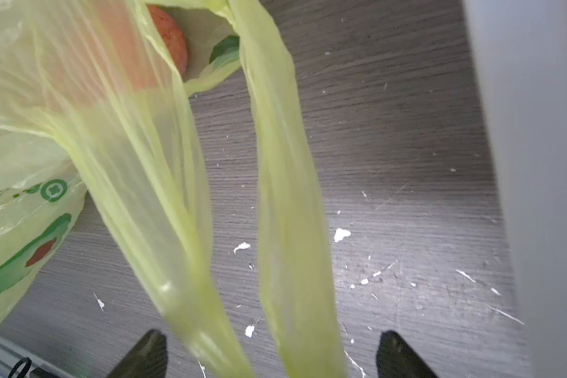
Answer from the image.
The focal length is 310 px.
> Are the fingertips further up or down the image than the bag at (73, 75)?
Down.
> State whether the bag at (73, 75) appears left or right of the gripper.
Left.
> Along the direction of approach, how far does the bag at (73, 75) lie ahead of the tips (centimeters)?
Approx. 4.5 centimeters.
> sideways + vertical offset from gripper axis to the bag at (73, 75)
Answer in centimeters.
Left 7.2 centimeters and up 6.8 centimeters.
